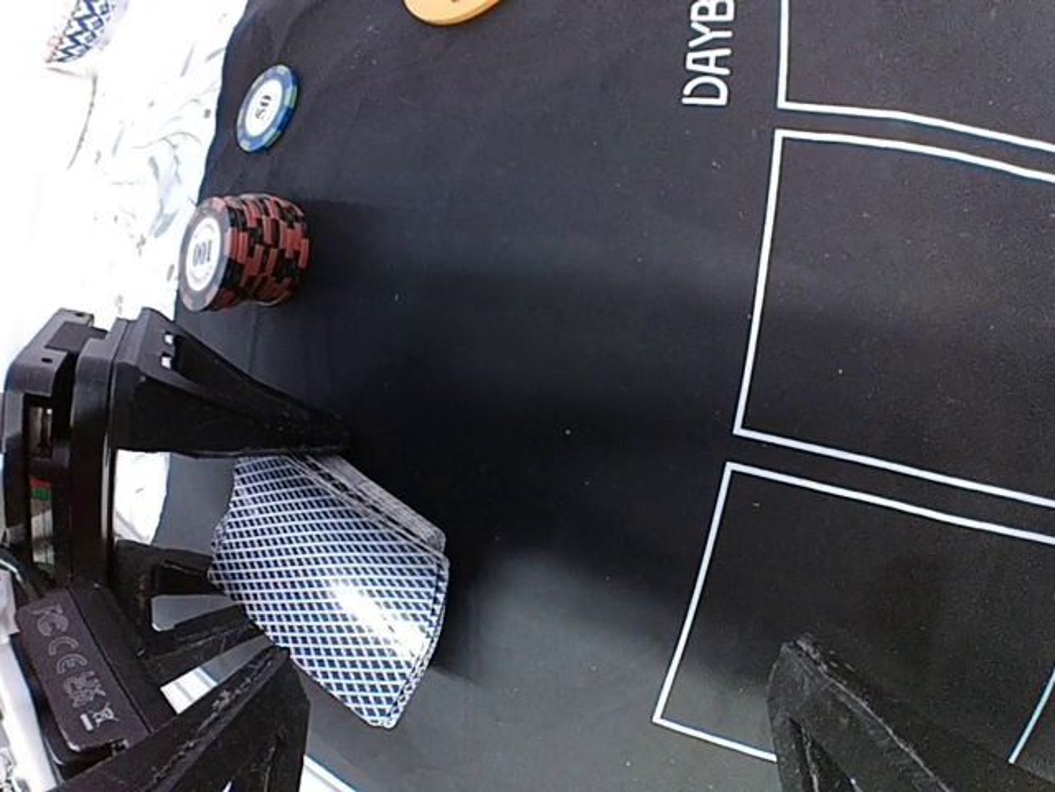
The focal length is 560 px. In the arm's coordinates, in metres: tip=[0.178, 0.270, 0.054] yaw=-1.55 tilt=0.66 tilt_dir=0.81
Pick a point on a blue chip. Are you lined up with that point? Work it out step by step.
Blue chip: pixel (266, 114)
Where the gripper would land if lowered vertically: (621, 604)
Offset right in the image ≈ -0.144 m
Offset up in the image ≈ 0.173 m
Image right, in the arm's axes = (cos(yaw), sin(yaw)) = (cos(-1.55), sin(-1.55)) = (0.021, -1.000)
Image up, in the arm's axes = (-sin(yaw), cos(yaw)) = (1.000, 0.021)
Move = offset right × image right + offset up × image up = -0.144 × (0.021, -1.000) + 0.173 × (1.000, 0.021) = (0.170, 0.148) m
New position = tip + move = (0.178, 0.270) + (0.170, 0.148) = (0.348, 0.418) m
Length of the move = √(0.170² + 0.148²) = 0.225 m
Lined up (within 0.02 m)? 0.225 ≥ 0.02, so no
